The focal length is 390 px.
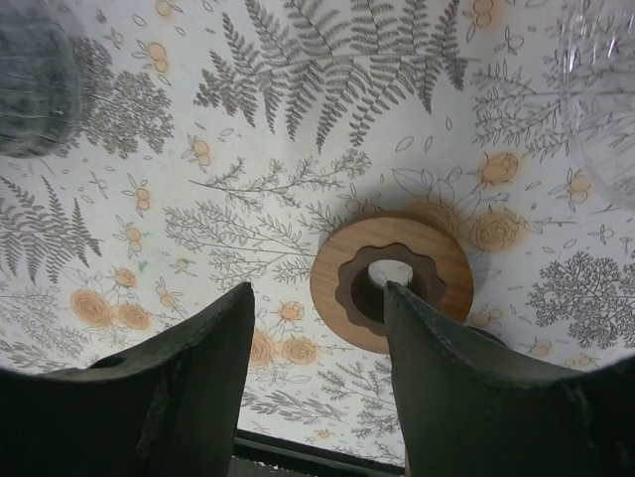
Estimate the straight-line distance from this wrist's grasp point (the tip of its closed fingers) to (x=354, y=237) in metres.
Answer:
0.086

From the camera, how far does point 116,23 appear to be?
227 mm

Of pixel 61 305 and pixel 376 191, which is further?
pixel 61 305

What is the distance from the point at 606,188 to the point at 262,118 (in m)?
0.201

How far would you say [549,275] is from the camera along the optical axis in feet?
0.800

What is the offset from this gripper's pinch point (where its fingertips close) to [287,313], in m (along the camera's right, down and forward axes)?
(-0.024, 0.035, 0.149)

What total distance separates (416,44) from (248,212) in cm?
14.4

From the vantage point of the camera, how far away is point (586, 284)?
9.51 inches

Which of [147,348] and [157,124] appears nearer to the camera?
[147,348]

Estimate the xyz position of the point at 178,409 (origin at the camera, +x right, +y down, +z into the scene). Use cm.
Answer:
(-2.7, 3.1, 7.2)

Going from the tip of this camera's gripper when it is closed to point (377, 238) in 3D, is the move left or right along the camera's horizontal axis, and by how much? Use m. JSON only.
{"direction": "right", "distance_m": 0.034}

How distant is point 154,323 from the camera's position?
331 mm

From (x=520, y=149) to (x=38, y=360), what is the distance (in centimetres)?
46.5

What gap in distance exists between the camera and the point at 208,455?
0.298 feet

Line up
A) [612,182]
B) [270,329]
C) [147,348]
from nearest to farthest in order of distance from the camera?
[147,348], [612,182], [270,329]

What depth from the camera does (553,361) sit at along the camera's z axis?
0.271 m

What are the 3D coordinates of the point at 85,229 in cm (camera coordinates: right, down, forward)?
(-18.4, -1.1, 30.0)

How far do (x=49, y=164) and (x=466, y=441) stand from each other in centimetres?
32.2

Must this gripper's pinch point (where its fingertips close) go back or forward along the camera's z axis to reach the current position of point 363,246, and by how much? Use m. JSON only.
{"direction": "forward", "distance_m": 0.082}

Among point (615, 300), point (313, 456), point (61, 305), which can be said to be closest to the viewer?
point (615, 300)

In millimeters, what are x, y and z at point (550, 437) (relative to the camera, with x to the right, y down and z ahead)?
(28, 24, 47)

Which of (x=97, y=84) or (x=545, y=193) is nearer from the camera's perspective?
(x=545, y=193)

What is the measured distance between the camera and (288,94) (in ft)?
0.741

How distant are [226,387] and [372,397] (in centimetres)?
24.1

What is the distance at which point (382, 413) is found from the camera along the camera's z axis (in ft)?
1.072

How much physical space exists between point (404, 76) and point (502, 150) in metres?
0.069

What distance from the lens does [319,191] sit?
249 mm
